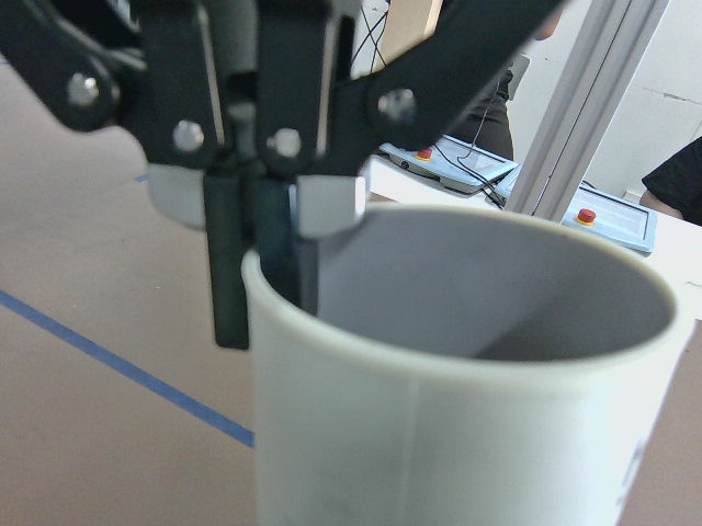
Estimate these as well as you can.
- Looking at this photo, is the spot at pixel 225,276 or the spot at pixel 482,416 farther from where the picture was taken?
- The spot at pixel 225,276.
